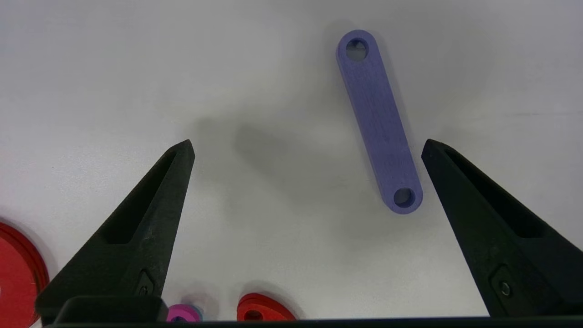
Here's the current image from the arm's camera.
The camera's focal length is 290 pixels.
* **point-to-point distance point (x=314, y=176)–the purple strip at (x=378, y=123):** 0.04 m.
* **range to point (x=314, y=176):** 0.15 m.
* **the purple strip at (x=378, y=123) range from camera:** 0.13 m.
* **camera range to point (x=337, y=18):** 0.14 m.
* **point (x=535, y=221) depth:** 0.08 m.
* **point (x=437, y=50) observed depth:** 0.14 m.
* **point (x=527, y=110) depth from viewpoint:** 0.14 m.
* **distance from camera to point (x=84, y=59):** 0.14 m.
